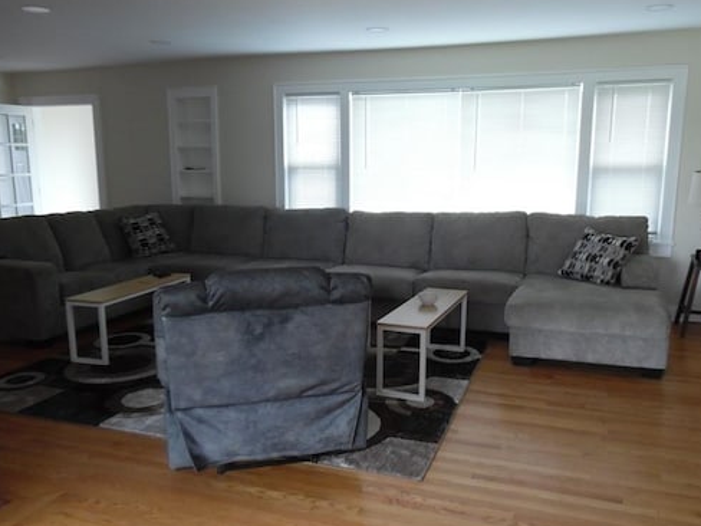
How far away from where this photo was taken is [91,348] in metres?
4.56

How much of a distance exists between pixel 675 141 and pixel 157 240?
15.2 feet

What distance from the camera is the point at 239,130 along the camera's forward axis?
649 cm

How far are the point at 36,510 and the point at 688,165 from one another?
202 inches

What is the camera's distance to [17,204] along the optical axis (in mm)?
7228

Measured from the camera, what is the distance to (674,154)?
5146 millimetres

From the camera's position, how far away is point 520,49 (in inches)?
215

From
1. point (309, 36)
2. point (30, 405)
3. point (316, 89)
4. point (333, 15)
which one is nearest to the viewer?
point (30, 405)

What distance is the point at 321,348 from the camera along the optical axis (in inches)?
106

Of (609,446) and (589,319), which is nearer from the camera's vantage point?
(609,446)

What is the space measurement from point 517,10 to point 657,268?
203 cm

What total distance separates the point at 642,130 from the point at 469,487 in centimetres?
386

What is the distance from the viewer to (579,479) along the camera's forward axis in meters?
2.67

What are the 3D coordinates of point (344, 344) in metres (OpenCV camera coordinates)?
(-0.03, 0.35, 2.71)

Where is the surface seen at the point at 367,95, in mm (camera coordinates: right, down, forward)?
(156, -1576, 6008)

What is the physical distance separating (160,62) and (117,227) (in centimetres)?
186

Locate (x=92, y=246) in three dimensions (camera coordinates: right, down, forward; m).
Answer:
(-2.25, -0.14, 5.52)

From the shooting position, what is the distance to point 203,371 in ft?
8.47

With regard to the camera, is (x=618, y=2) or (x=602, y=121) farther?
(x=602, y=121)

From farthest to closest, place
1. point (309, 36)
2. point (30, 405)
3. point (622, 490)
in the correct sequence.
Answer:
1. point (309, 36)
2. point (30, 405)
3. point (622, 490)

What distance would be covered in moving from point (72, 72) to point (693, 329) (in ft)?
22.1

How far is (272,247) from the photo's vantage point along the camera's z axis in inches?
235
